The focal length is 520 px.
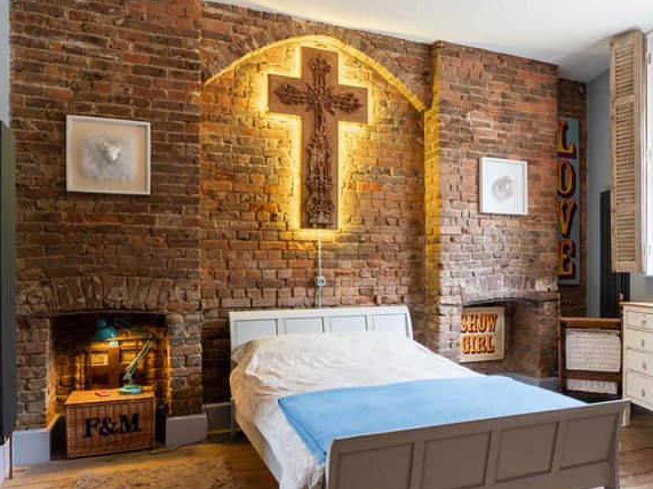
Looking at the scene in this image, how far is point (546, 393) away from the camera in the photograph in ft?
9.54

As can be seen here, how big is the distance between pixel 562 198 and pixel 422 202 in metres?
1.68

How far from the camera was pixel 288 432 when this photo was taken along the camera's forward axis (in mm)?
2541

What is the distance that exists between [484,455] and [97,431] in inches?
105

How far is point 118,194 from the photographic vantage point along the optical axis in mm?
3821

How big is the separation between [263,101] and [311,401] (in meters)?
2.69

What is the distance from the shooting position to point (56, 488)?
3.12 meters

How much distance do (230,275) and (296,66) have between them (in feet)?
6.24

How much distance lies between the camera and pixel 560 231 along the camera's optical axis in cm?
546

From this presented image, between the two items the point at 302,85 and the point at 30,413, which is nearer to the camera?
the point at 30,413

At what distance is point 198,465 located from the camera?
11.2 feet

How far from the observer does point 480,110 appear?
4.89 meters

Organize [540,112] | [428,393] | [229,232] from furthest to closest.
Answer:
[540,112], [229,232], [428,393]

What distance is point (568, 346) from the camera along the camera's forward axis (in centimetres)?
463

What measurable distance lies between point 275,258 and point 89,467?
2.00m

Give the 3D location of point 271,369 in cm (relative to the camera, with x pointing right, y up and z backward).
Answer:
(-37, -86, -354)

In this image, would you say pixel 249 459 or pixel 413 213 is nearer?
pixel 249 459

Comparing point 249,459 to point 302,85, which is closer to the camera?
point 249,459

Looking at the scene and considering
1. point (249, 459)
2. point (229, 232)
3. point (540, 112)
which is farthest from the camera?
point (540, 112)

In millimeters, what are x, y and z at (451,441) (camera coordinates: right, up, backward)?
(556, -877, -2252)

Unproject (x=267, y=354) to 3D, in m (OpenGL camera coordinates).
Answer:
(-0.42, -0.80, -3.74)

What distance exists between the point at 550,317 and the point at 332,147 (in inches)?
106

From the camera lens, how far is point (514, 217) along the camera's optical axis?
16.3 feet
